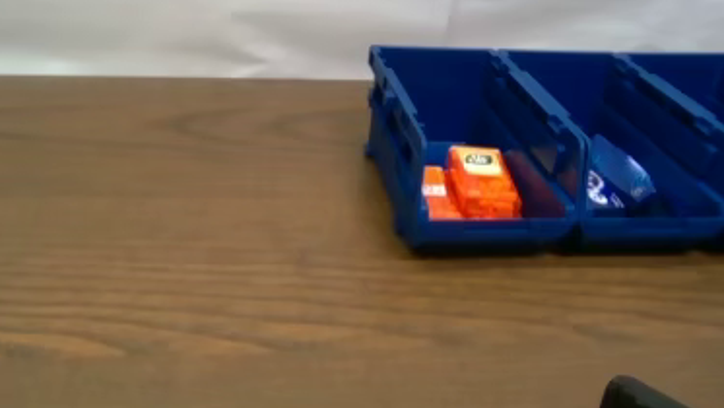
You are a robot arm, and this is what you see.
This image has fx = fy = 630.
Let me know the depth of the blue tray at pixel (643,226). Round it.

approximately 16 inches

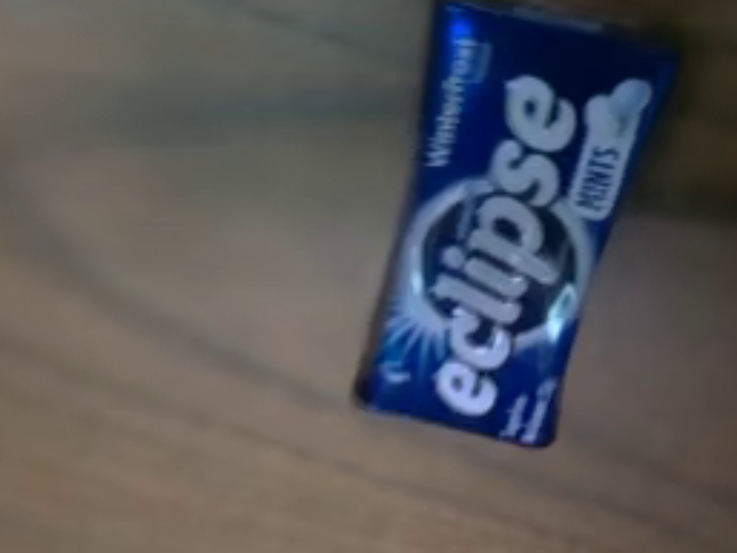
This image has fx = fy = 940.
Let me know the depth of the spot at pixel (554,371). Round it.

approximately 7 inches

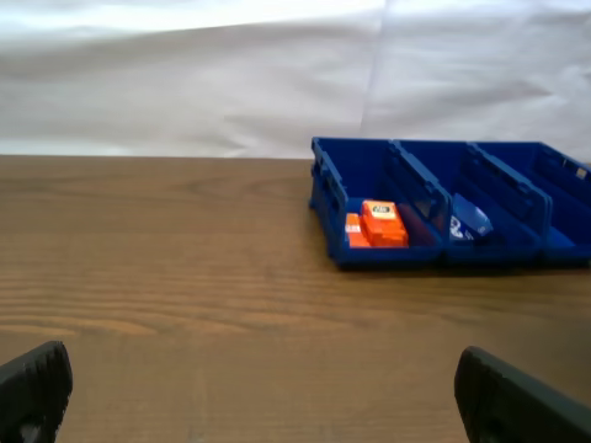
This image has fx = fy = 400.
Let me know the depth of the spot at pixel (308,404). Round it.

approximately 11 inches

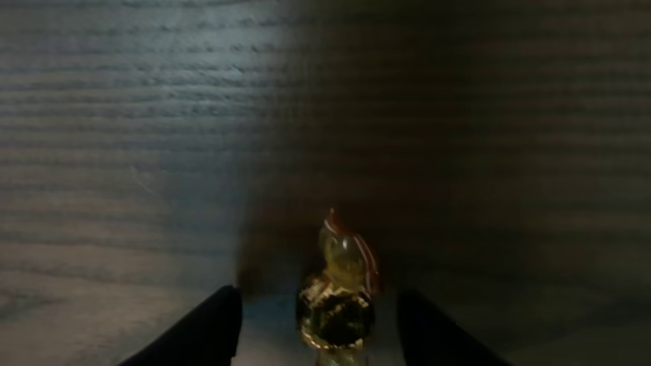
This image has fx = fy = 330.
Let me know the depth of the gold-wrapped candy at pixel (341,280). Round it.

approximately 3 inches

